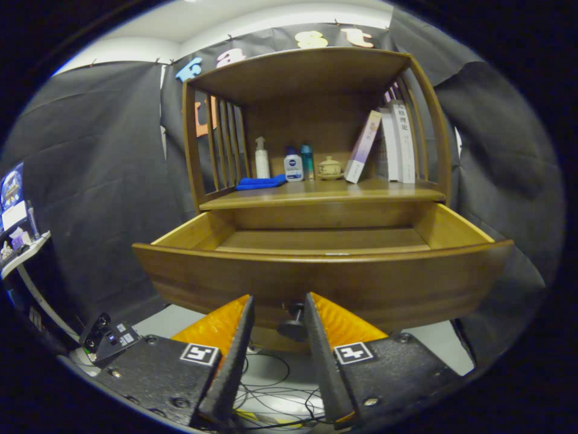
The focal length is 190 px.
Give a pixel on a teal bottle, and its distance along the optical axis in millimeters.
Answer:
[307,161], 634 millimeters

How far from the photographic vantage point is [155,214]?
993 millimetres

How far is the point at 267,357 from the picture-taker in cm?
57.5

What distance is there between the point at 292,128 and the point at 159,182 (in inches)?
36.38

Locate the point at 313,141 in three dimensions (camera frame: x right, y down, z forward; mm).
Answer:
(87, -301, 628)

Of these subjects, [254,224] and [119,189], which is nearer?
[254,224]

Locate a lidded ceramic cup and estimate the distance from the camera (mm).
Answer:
[330,168], 576 mm

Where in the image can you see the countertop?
(323, 191)

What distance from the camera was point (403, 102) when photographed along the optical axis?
14.09 inches

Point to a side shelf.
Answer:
(28, 254)

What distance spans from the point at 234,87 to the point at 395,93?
0.475 metres

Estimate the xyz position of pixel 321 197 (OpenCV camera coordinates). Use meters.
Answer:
(0.059, -0.041, 0.348)

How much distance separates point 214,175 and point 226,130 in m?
0.191

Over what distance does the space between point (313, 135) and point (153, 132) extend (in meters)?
1.058

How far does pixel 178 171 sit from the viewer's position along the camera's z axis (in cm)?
106.8

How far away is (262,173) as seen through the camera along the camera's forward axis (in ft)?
2.126

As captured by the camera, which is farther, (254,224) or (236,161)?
(236,161)

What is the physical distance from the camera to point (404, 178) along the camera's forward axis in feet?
1.421

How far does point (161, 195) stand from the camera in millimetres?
1028

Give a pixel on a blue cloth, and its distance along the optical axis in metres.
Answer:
(260,182), 0.574 metres

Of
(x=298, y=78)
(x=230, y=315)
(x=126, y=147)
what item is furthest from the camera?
(x=126, y=147)

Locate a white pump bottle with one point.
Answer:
(262, 158)

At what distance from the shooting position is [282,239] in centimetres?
45.2
